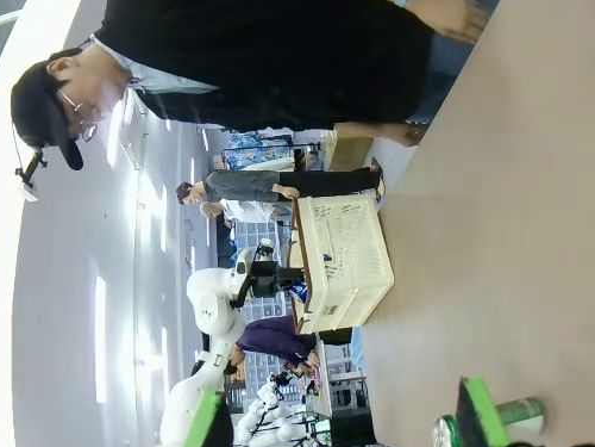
Query: Does the gap between the lens and the green can at (521, 414) exceed 0.2 m?
Result: yes
Query: The green can at (521, 414) is how far from the spot at (513, 324)? A rough figure will do. Reply in plain English.
Result: The distance is about 0.15 m.
Query: Guess how far the spot at (50, 366) is from the lens. A rough figure will do. Reply in plain English.
Result: It's about 2.23 m away.
Query: what is distance of the spot at (8, 311) to the camera
A rough figure will do. Reply in plain English.
Result: 1.88 m from the camera.
Query: Report the depth difference of the spot at (47, 405) with respect to the spot at (513, 324). A rough figure will do. Reply in plain English.
Result: The gap is 1.57 m.
Query: Tell me the distance between the spot at (50, 366) and the spot at (490, 292). A rough figure will do. Reply in plain English.
Result: About 2.54 m, straight-line.
Query: Work out whether the spot at (580, 424) or the spot at (593, 8) is the more distant one. Reply in plain English.
Result: The spot at (580, 424), by depth.
Query: What's the camera's distance to the spot at (490, 292)? A rough figure will do. Reply in plain English.
Result: Around 0.59 m.
